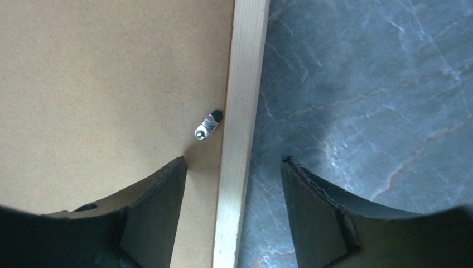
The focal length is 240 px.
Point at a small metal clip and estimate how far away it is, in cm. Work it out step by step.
Pixel: (214, 118)
Opposite edges: (197, 138), (221, 110)
Size in pixels = √((221 − 197)² + (138 − 110)²) = 37 px
Physical size ≈ 2.3 cm
Depth = focal length × physical size / size in pixels = 240 × 2.3 / 37 = 14.9 cm
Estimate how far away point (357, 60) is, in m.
0.129
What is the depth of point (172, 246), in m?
0.118
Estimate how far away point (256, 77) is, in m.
0.134
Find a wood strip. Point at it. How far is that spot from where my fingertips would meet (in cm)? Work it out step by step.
Where the fingertips would meet: at (232, 162), depth ≈ 15.0 cm
Wood strip: at (250, 17), depth ≈ 12.7 cm
Forward = object depth − fingertip depth = 12.7 − 15.0 = -2.3 cm
Right of the fingertips ≈ 1.0 cm
Down from the fingertips ≈ -7.9 cm
Straight-line distance = √(forward² + right² + down²) = √((-2.3)² + 1.0² + (-7.9)²) = 8.3 cm
